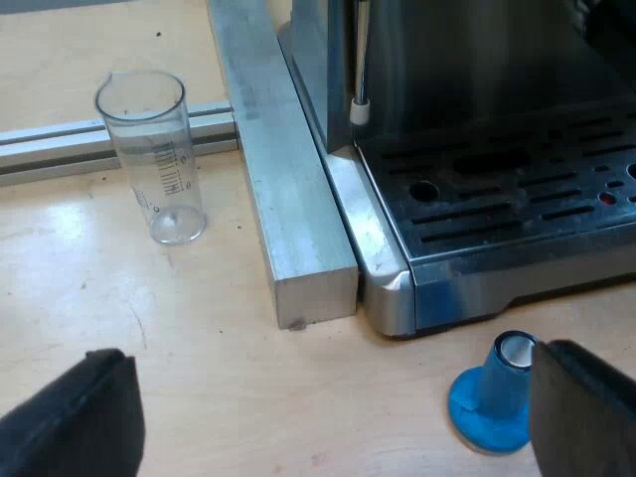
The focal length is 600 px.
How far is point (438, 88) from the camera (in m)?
0.40
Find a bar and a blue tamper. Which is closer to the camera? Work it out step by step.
Bar: pixel (288, 199), depth ≈ 39.4 cm
Blue tamper: pixel (487, 397), depth ≈ 31.8 cm
Compare the depths: 31.8 < 39.4
Answer: blue tamper
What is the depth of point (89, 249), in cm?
43.1
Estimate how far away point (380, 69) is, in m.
0.38
